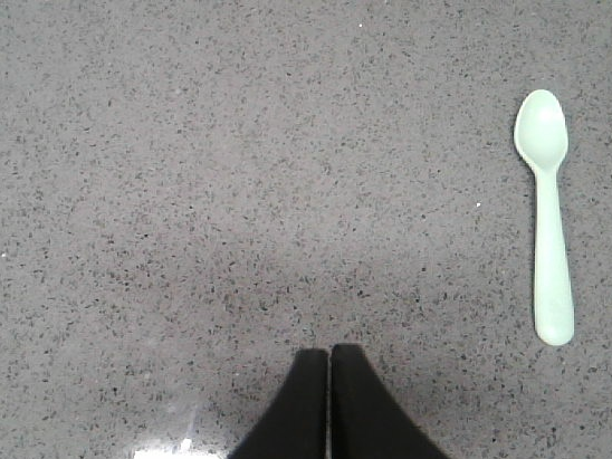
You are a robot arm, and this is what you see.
From the tips of the fingers, how far forward along the approach axis is the spoon seen at (541,125)? Answer in centimetres. Just the number.
Answer: 24.7
Lateral shift needed to align the end effector with the spoon seen at (541,125)? Answer in centimetres. Just the number. Use signs: + is right.
Answer: 13.7
What vertical correction in the tool frame aligns the tool tip with the spoon seen at (541,125)? Answer in centimetres. Just the number. Use signs: + is up.
Answer: 1.3
